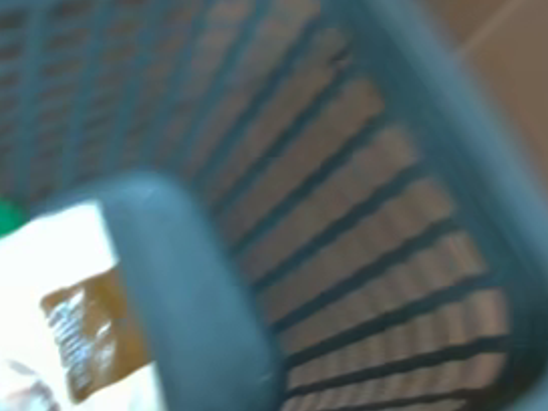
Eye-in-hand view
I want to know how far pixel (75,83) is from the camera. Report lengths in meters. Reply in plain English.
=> The distance between the lens and pixel (75,83) is 0.381 m.
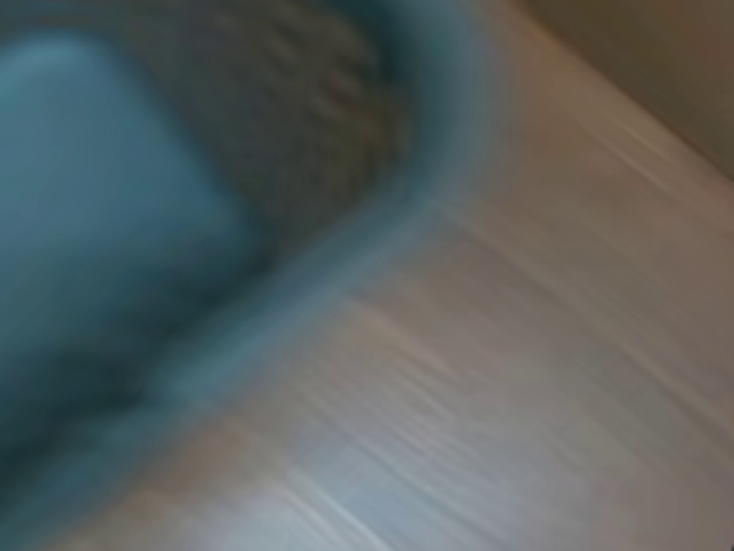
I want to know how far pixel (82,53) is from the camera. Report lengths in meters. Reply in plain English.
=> The distance between the lens and pixel (82,53) is 0.468 m.
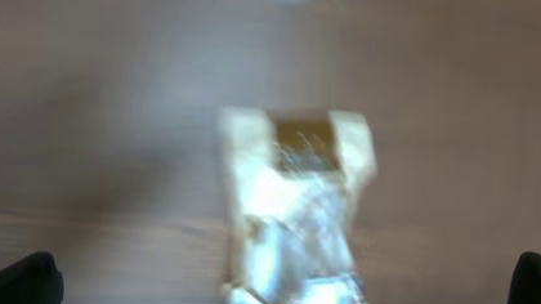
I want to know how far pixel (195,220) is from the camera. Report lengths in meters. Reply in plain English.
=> The distance between the lens and pixel (195,220) is 0.397 m.
